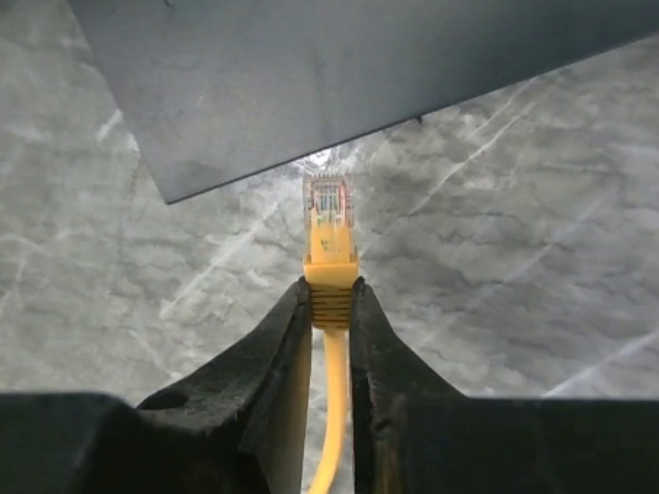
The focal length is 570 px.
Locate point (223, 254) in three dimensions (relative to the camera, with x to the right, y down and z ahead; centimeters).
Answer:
(-3.4, 0.2, 18.7)

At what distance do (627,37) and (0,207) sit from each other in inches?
7.81

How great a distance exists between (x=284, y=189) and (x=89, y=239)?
74 millimetres

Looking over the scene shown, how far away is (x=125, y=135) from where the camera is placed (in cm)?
17.8

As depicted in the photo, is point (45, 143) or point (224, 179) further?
point (45, 143)

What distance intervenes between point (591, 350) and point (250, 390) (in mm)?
127

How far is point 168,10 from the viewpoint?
0.135 m

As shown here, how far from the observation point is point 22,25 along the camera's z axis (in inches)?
6.76

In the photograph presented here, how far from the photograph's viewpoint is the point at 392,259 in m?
0.173

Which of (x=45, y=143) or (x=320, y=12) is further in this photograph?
(x=45, y=143)

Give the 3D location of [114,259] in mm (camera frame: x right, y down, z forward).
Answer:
(-73, 4, 198)

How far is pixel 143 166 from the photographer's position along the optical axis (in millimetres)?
181

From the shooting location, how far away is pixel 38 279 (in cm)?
21.0

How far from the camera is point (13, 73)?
17.9 cm

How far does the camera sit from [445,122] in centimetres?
15.3

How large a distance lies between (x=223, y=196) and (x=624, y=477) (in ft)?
0.519

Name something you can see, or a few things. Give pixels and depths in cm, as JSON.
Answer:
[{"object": "switch", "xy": [428, 10], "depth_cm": 12.0}, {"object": "yellow plug", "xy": [329, 207], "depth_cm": 14.0}]

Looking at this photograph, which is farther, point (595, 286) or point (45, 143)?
point (45, 143)
